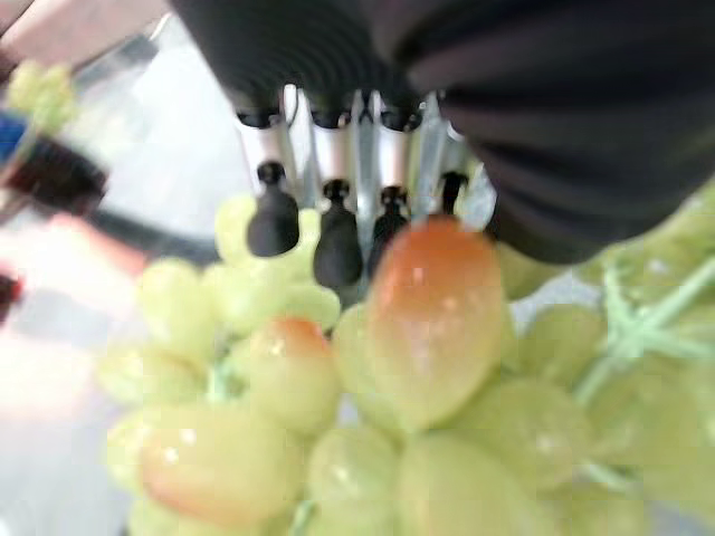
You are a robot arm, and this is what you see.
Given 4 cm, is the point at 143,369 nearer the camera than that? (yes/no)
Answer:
no
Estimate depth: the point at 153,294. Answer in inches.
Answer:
3.7 in
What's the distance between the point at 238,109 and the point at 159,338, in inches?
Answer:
2.4 in
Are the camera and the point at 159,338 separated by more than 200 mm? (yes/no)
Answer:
no
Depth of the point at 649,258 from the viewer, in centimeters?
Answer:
9.7 cm
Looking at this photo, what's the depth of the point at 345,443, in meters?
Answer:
0.076 m
